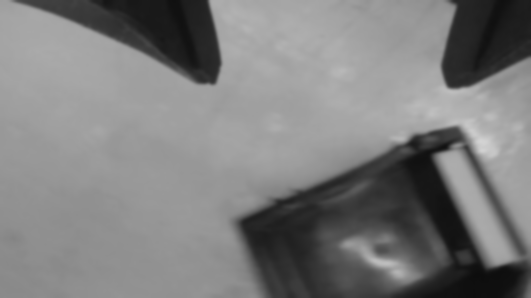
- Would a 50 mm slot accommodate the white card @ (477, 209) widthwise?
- Yep.
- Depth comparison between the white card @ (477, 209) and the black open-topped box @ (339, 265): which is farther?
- Farther: the black open-topped box
